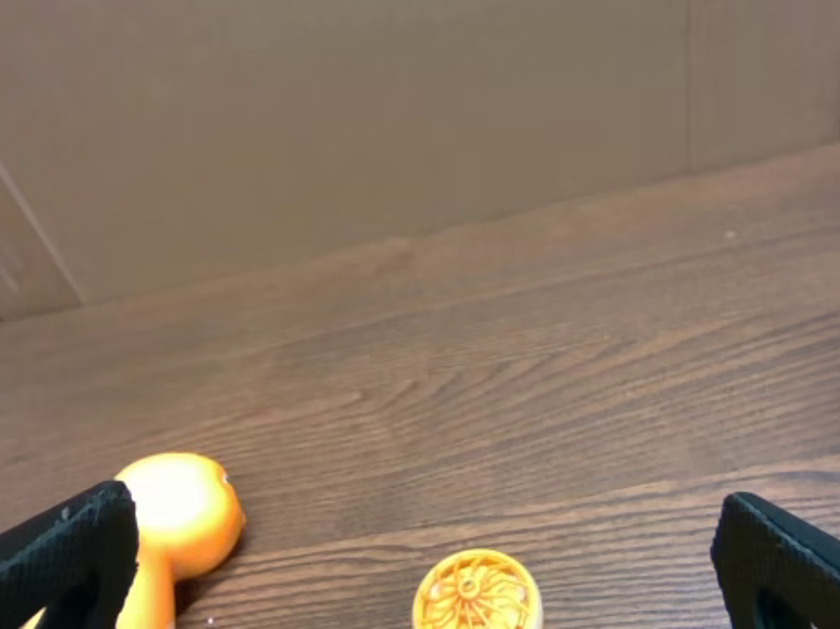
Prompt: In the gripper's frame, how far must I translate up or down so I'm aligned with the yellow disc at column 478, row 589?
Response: Down: 13.5 centimeters.

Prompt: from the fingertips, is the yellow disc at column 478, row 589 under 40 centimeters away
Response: Yes.

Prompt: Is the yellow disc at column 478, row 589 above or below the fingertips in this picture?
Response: Below.

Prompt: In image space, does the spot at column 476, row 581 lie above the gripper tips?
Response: No.

